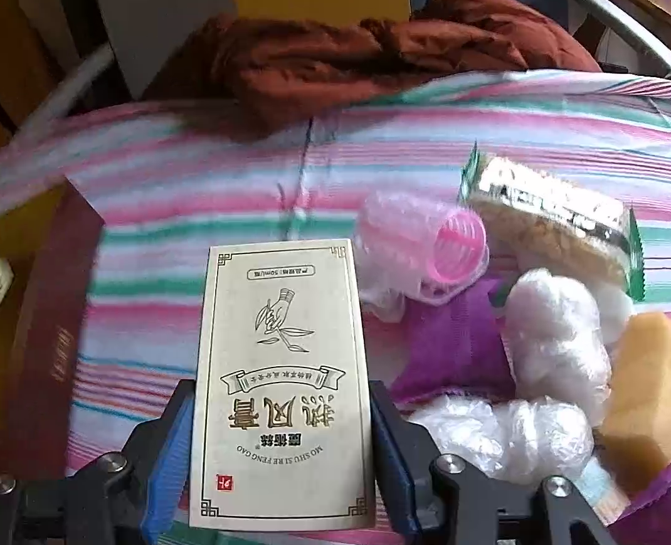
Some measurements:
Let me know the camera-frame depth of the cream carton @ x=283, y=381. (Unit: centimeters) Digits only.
10.4
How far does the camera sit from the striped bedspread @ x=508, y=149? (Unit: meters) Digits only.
0.251
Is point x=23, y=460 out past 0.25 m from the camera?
no
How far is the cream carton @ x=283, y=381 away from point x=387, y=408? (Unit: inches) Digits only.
1.2
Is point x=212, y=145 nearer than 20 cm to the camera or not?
no
